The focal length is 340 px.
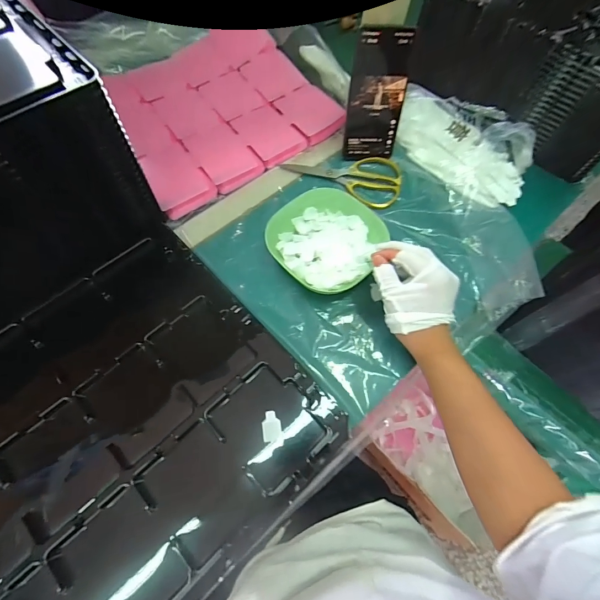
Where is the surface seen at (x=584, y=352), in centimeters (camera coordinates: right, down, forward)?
(61.2, 11.4, 73.9)

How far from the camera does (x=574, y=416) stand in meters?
0.765

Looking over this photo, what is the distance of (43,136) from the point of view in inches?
11.76

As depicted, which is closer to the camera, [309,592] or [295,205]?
[309,592]

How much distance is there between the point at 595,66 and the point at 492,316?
13.48 inches

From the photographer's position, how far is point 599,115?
0.473 metres

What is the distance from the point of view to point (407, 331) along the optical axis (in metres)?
0.354

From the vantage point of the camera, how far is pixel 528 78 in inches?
19.44

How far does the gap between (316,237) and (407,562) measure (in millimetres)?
404

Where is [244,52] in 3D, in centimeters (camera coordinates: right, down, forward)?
(-9.9, -44.4, 61.7)

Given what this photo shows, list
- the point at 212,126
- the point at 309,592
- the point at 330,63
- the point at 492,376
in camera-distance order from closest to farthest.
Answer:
the point at 309,592
the point at 212,126
the point at 330,63
the point at 492,376

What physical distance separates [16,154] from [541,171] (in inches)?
27.14

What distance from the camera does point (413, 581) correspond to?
1.191 ft

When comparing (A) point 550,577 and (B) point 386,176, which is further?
(B) point 386,176

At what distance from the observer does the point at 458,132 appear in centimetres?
51.5

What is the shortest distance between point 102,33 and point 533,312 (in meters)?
1.045

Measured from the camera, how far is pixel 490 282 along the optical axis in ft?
1.508

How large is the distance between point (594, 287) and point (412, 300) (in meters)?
0.480

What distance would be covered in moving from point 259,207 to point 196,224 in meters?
0.093

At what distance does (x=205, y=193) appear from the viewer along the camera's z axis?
484mm

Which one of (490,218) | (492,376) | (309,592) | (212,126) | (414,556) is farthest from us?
(492,376)

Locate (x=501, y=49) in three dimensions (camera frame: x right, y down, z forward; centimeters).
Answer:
(28.8, -35.9, 49.2)

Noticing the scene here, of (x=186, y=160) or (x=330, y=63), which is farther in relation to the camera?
(x=330, y=63)
